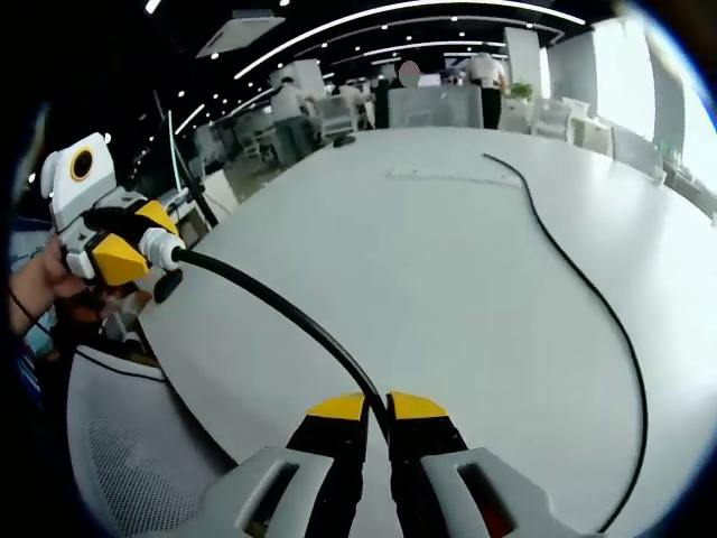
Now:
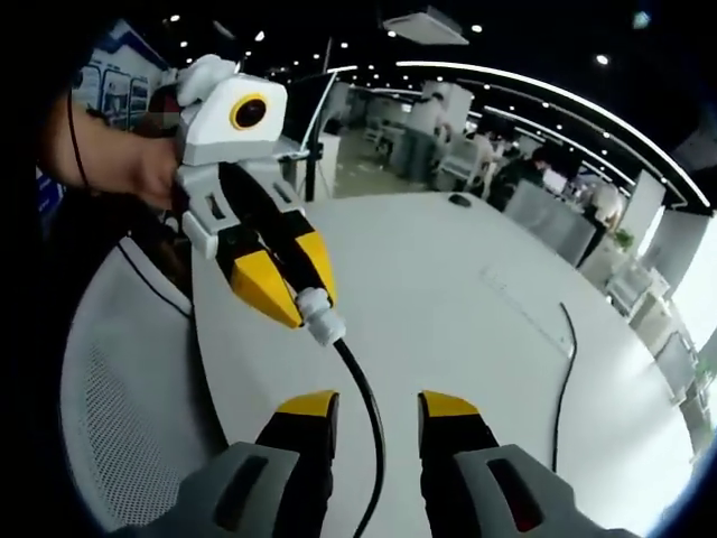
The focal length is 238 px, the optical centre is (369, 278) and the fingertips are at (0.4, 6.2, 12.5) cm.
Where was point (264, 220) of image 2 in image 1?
[115, 221]
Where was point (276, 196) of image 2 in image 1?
[122, 203]
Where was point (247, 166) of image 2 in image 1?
[101, 203]
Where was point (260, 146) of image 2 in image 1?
[103, 182]
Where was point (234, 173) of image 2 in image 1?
[94, 213]
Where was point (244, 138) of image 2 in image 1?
[89, 184]
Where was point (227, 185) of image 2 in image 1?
[89, 222]
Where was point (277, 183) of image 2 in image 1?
[124, 196]
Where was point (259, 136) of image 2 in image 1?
[98, 175]
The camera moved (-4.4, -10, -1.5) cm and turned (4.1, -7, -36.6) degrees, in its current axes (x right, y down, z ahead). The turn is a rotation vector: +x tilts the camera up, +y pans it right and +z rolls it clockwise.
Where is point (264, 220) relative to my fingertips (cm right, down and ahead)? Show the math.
Same point in image 1: (115, 221)
Lens distortion: too large to triangulate
Depth by eye ≈ 15.3 cm
Right of the camera ≈ -7.4 cm
Down from the camera ≈ -4.1 cm
From the fingertips = (right, down, depth) - fingertips = (-7.4, -4.1, 15.3) - (0.4, 6.2, 12.5) = (-7.8, -10.3, 2.8) cm
Would the fingertips close on that exact spot? no
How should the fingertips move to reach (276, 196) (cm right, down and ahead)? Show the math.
Same point in image 1: (122, 203)
Lens distortion: too large to triangulate
Depth by eye ≈ 15.3 cm
Right of the camera ≈ -6.6 cm
Down from the camera ≈ -5.8 cm
From the fingertips = (right, down, depth) - fingertips = (-6.6, -5.8, 15.3) - (0.4, 6.2, 12.5) = (-7.0, -12.0, 2.8) cm
Would the fingertips close on that exact spot? no
